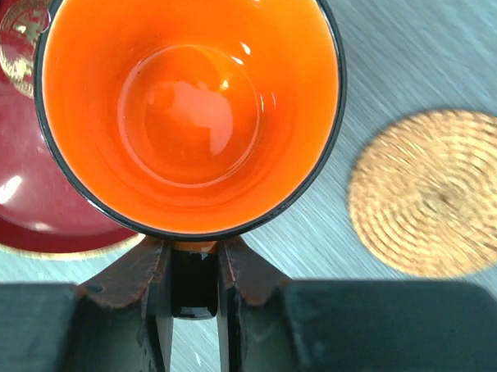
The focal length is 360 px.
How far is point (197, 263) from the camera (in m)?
0.115
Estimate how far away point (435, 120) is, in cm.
20.7
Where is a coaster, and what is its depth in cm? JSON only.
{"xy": [446, 201], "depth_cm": 21.6}
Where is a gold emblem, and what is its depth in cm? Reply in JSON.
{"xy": [26, 17], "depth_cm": 24.7}
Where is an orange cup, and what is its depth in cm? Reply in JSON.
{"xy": [190, 65], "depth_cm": 13.5}
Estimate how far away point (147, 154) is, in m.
0.138
